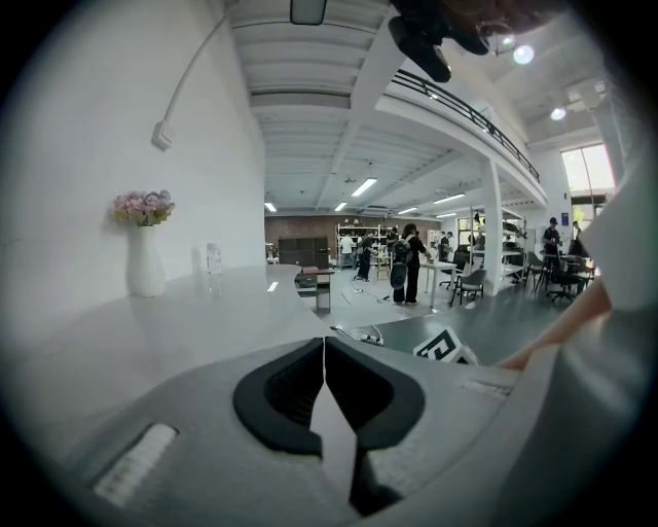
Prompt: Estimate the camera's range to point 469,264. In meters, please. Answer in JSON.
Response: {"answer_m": 2.58}

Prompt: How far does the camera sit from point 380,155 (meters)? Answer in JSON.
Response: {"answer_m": 2.64}

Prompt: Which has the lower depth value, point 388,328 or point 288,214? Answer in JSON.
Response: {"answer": "point 388,328"}

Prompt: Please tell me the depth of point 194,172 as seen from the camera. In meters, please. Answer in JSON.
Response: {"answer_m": 0.61}

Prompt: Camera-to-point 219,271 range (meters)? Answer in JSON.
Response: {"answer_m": 0.69}

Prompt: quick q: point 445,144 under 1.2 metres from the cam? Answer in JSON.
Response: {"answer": false}

